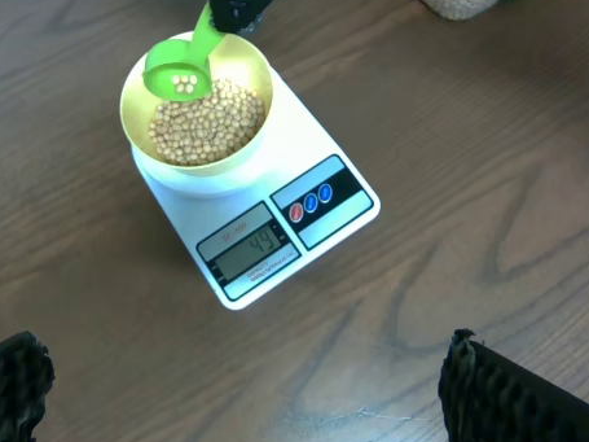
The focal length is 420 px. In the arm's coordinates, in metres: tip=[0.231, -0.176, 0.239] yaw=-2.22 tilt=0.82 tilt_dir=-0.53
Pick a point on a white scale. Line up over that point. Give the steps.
White scale: pixel (259, 228)
Spot straight below the gripper: (285, 371)
Offset right in the image ≈ -0.018 m
Offset up in the image ≈ 0.108 m
Image right, in the arm's axes = (cos(yaw), sin(yaw)) = (cos(-2.22), sin(-2.22)) = (-0.605, -0.797)
Image up, in the arm's axes = (-sin(yaw), cos(yaw)) = (0.797, -0.605)
Move = offset right * image right + offset up * image up = -0.018 * (-0.605, -0.797) + 0.108 * (0.797, -0.605) = (0.097, -0.051) m
New position = tip + move = (0.231, -0.176) + (0.097, -0.051) = (0.328, -0.227) m
Distance to move = sqrt(0.097^2 + (-0.051)^2) = 0.110 m
Lined up before the move (within 0.02 m)? 0.110 >= 0.02, so no
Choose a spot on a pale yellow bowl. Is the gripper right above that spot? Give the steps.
Pale yellow bowl: pixel (238, 60)
Spot straight below the gripper: (285, 371)
Offset right in the image ≈ -0.031 m
Offset up in the image ≈ 0.235 m
Image right, in the arm's axes = (cos(yaw), sin(yaw)) = (cos(-2.22), sin(-2.22)) = (-0.605, -0.797)
Image up, in the arm's axes = (-sin(yaw), cos(yaw)) = (0.797, -0.605)
Move = offset right * image right + offset up * image up = -0.031 * (-0.605, -0.797) + 0.235 * (0.797, -0.605) = (0.206, -0.117) m
New position = tip + move = (0.231, -0.176) + (0.206, -0.117) = (0.437, -0.293) m
Distance to move = sqrt(0.206^2 + (-0.117)^2) = 0.237 m
Lined up (within 0.02 m)? 0.237 >= 0.02, so no
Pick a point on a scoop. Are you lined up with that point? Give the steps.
Scoop: pixel (177, 57)
Spot straight below the gripper: (285, 371)
Offset right in the image ≈ -0.058 m
Offset up in the image ≈ 0.182 m
Image right, in the arm's axes = (cos(yaw), sin(yaw)) = (cos(-2.22), sin(-2.22)) = (-0.605, -0.797)
Image up, in the arm's axes = (-sin(yaw), cos(yaw)) = (0.797, -0.605)
Move = offset right * image right + offset up * image up = -0.058 * (-0.605, -0.797) + 0.182 * (0.797, -0.605) = (0.180, -0.064) m
New position = tip + move = (0.231, -0.176) + (0.180, -0.064) = (0.411, -0.240) m
Distance to move = sqrt(0.180^2 + (-0.064)^2) = 0.191 m
Lined up (within 0.02 m)? 0.191 >= 0.02, so no
